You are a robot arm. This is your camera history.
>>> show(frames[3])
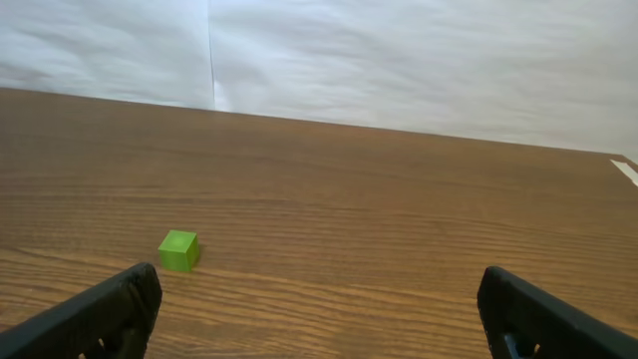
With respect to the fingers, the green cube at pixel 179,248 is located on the left.
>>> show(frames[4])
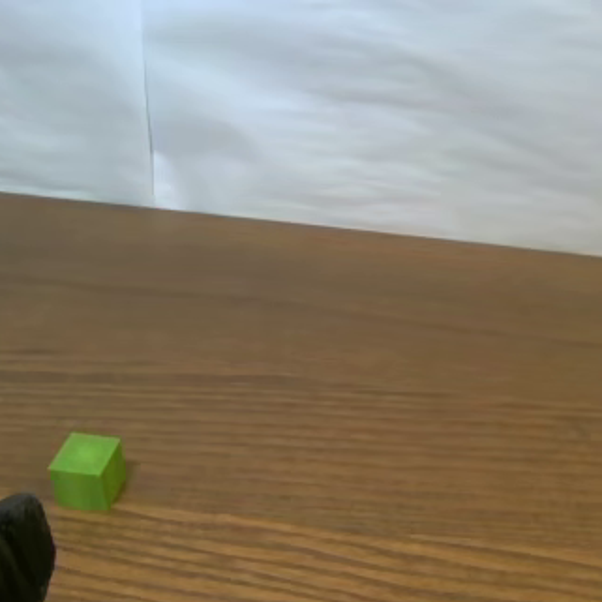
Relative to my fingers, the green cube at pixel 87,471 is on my left.
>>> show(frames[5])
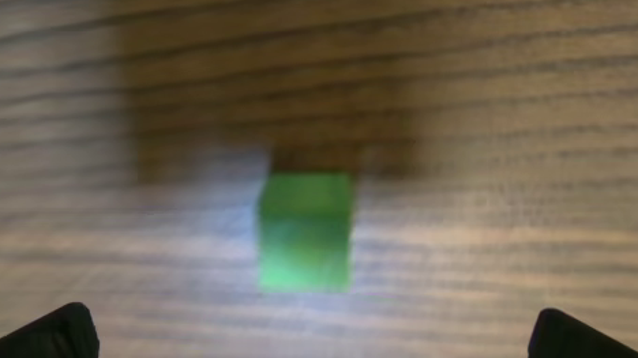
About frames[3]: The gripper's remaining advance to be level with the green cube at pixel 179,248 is 5 in.
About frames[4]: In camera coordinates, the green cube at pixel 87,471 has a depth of 12 in.
